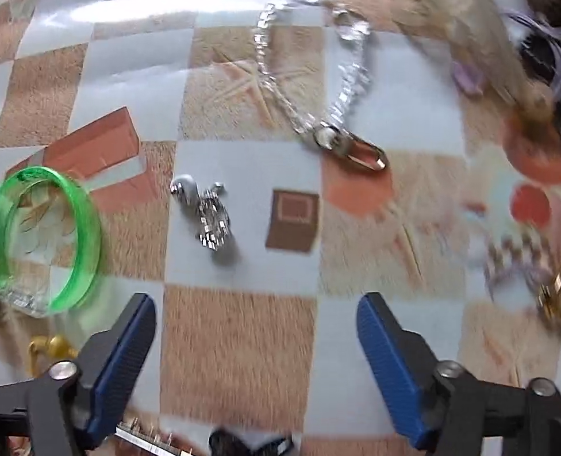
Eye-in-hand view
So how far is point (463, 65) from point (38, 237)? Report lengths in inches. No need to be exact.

approximately 9 in

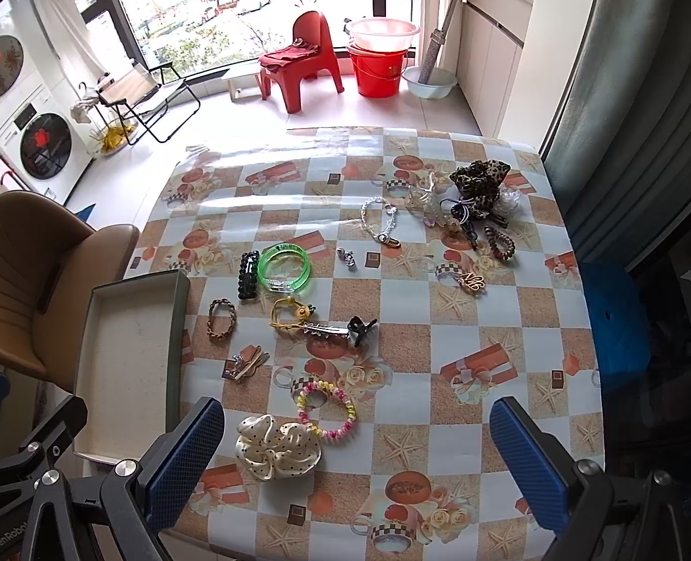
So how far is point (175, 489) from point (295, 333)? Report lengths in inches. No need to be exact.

approximately 13 in

